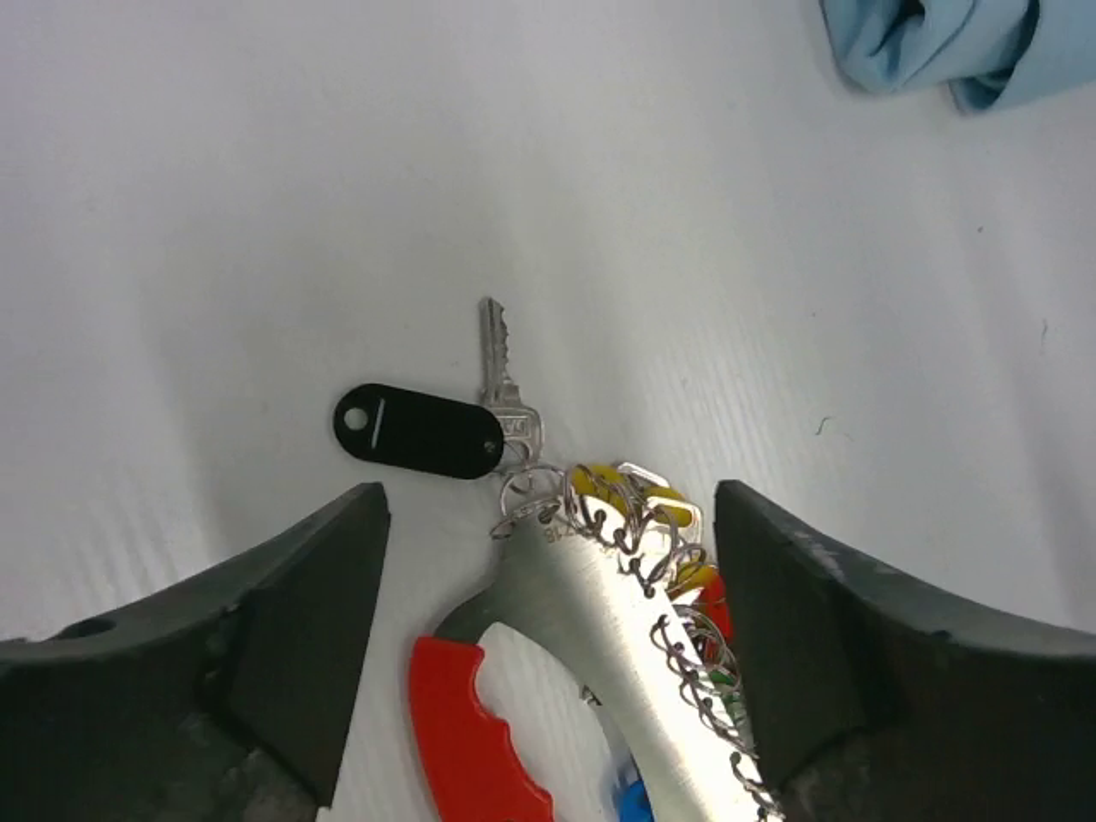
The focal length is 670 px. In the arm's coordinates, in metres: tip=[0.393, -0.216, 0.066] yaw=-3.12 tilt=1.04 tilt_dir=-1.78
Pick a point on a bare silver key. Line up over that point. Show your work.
Bare silver key: at (523, 427)
Where the gripper would land: (487, 495)
Gap right in the image ~ 0.011 m
Gap up in the image ~ 0.021 m
Image right, in the arm's axes = (cos(yaw), sin(yaw)) = (cos(-3.12), sin(-3.12)) = (-1.000, -0.022)
Image up, in the arm's axes = (-sin(yaw), cos(yaw)) = (0.022, -1.000)
Move = gap right * image right + gap up * image up = 0.011 * (-1.000, -0.022) + 0.021 * (0.022, -1.000) = (-0.011, -0.021) m
Target = tip + move = (0.393, -0.216) + (-0.011, -0.021) = (0.382, -0.237) m
Distance to move = sqrt((-0.011)**2 + (-0.021)**2) = 0.024 m
Lined up to begin with (within 0.02 m)? 0.024 >= 0.02, so no
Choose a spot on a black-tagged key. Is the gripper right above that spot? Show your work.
Black-tagged key: at (389, 427)
Where the gripper would land: (487, 495)
Gap right in the image ~ -0.029 m
Gap up in the image ~ 0.020 m
Image right, in the arm's axes = (cos(yaw), sin(yaw)) = (cos(-3.12), sin(-3.12)) = (-1.000, -0.022)
Image up, in the arm's axes = (-sin(yaw), cos(yaw)) = (0.022, -1.000)
Move = gap right * image right + gap up * image up = -0.029 * (-1.000, -0.022) + 0.020 * (0.022, -1.000) = (0.029, -0.019) m
Target = tip + move = (0.393, -0.216) + (0.029, -0.019) = (0.422, -0.235) m
Distance to move = sqrt(0.029**2 + (-0.019)**2) = 0.035 m
Lined up (within 0.02 m)? 0.035 >= 0.02, so no
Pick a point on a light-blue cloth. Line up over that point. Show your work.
Light-blue cloth: at (1006, 52)
Where the gripper would land: (487, 495)
Gap right in the image ~ 0.202 m
Gap up in the image ~ 0.171 m
Image right, in the arm's axes = (cos(yaw), sin(yaw)) = (cos(-3.12), sin(-3.12)) = (-1.000, -0.022)
Image up, in the arm's axes = (-sin(yaw), cos(yaw)) = (0.022, -1.000)
Move = gap right * image right + gap up * image up = 0.202 * (-1.000, -0.022) + 0.171 * (0.022, -1.000) = (-0.198, -0.175) m
Target = tip + move = (0.393, -0.216) + (-0.198, -0.175) = (0.195, -0.391) m
Distance to move = sqrt((-0.198)**2 + (-0.175)**2) = 0.264 m
Lined up to begin with (within 0.02 m)? 0.264 >= 0.02, so no
